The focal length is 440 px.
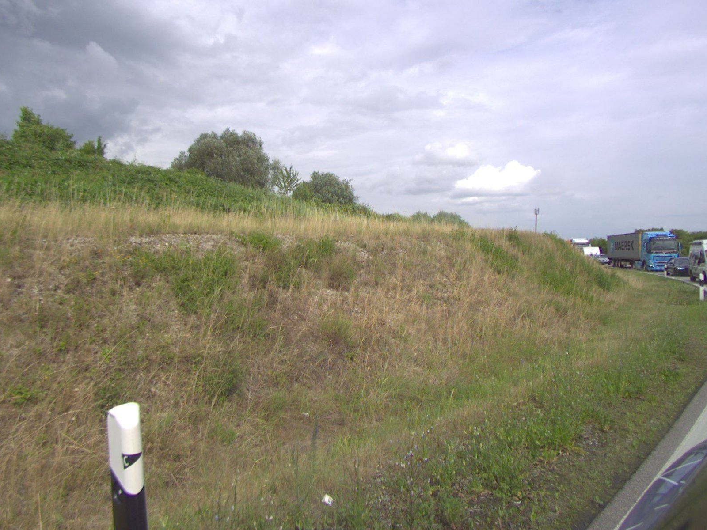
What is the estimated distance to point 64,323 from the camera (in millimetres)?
4811

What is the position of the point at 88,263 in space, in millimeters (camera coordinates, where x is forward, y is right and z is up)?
(5851, -3693, 24)

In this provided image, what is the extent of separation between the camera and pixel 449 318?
9256 millimetres

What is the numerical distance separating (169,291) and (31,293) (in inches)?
64.0

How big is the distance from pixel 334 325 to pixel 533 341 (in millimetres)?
5095

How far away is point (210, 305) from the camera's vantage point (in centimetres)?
617

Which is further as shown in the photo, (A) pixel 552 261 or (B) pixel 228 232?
(A) pixel 552 261

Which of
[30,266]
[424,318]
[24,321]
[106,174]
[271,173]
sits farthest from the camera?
[271,173]

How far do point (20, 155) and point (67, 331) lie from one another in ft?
55.1

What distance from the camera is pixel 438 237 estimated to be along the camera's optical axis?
46.8ft

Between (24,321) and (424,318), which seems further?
(424,318)

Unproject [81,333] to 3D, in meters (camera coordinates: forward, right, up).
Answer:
(4.78, -3.09, -0.75)

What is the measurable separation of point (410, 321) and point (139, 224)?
5372mm

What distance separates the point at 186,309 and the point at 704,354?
26.4ft

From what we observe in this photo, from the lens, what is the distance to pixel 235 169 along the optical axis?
206 feet

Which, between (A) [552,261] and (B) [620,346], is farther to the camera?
(A) [552,261]

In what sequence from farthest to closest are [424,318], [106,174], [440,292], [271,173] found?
[271,173]
[106,174]
[440,292]
[424,318]

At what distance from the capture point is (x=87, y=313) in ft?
16.7

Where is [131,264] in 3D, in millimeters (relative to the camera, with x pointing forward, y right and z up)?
(6124, -3212, 5)

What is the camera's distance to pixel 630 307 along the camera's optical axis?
614 inches

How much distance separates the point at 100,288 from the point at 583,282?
17.1 m

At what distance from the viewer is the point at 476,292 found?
11427mm

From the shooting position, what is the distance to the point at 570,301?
14287mm
